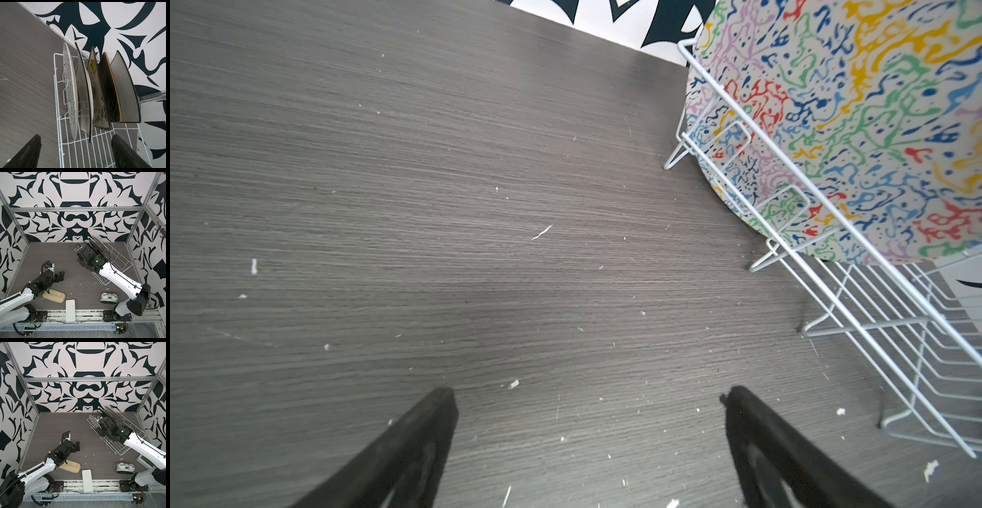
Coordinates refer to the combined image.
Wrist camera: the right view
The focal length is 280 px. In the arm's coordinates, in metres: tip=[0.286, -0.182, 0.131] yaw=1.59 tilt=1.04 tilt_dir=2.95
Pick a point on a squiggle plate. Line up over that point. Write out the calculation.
Squiggle plate: at (856, 132)
Going straight down, the gripper lands at: (523, 417)
Offset right in the image ≈ 0.231 m
Offset up in the image ≈ 0.189 m
Image right, in the arm's axes = (cos(yaw), sin(yaw)) = (cos(1.59), sin(1.59)) = (-0.019, 1.000)
Image up, in the arm's axes = (-sin(yaw), cos(yaw)) = (-1.000, -0.019)
Move = offset right × image right + offset up × image up = 0.231 × (-0.019, 1.000) + 0.189 × (-1.000, -0.019) = (-0.193, 0.227) m
New position = tip + move = (0.286, -0.182) + (-0.193, 0.227) = (0.093, 0.045) m
Length of the move = √((-0.193)² + 0.227²) = 0.298 m
Already lined up (within 0.02 m)? 0.298 ≥ 0.02, so no
